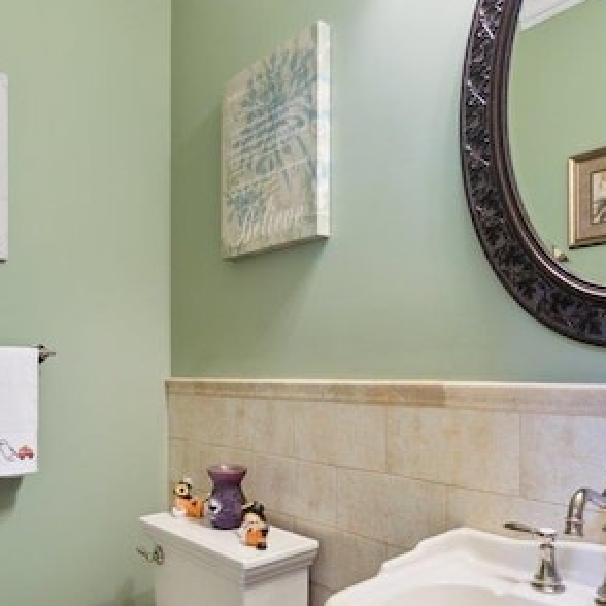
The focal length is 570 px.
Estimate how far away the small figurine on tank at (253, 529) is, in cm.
132.0
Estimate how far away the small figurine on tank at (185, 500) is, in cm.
154.9
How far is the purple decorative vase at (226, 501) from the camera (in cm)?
144.2
